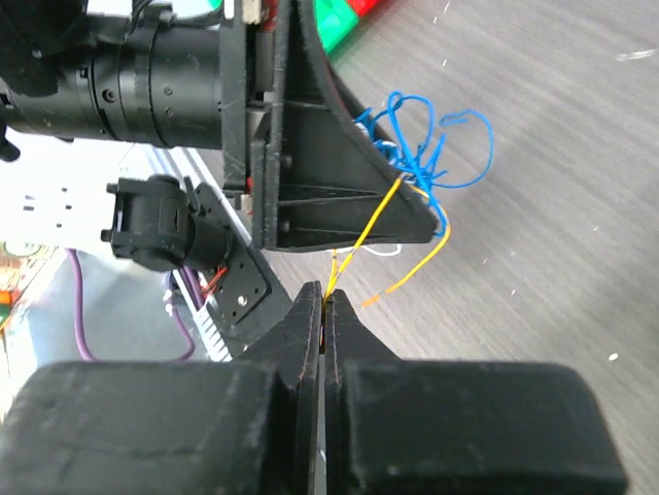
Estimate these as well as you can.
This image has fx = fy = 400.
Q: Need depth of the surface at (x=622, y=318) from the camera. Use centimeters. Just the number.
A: 28.9
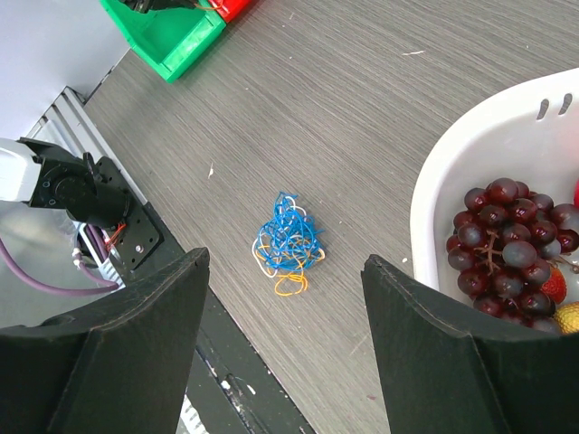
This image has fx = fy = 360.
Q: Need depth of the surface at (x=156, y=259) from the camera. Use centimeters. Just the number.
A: 49.0
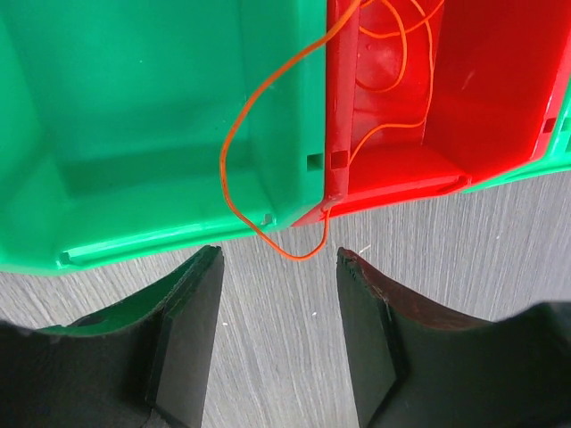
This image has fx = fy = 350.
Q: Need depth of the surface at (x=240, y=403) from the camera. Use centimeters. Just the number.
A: 30.1
